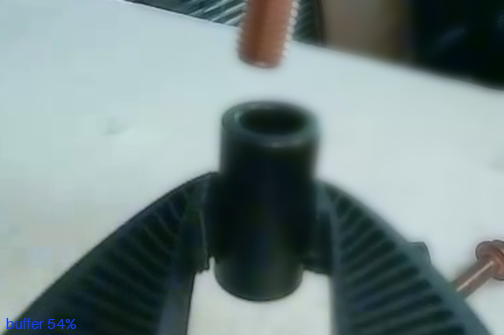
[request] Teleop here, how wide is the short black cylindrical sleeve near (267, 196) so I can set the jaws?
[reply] 20 mm.
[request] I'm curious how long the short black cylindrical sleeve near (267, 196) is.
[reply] 42 mm.
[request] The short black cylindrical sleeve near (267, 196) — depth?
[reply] 121 mm.
